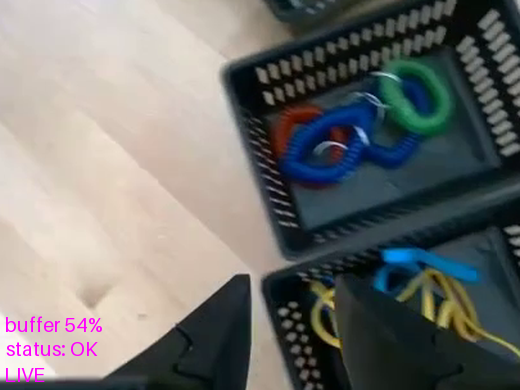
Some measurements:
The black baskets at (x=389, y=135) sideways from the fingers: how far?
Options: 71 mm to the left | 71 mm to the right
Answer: 71 mm to the right
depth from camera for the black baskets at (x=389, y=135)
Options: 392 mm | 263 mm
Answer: 263 mm
